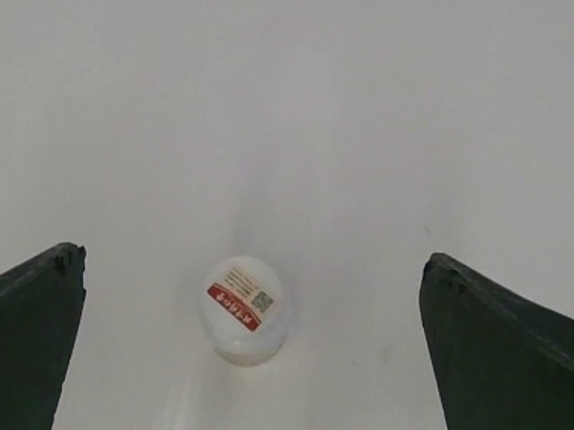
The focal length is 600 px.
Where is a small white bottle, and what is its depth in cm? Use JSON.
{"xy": [243, 302], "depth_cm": 28.2}
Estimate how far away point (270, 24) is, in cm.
47.3
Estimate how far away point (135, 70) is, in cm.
45.7
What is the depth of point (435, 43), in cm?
46.8
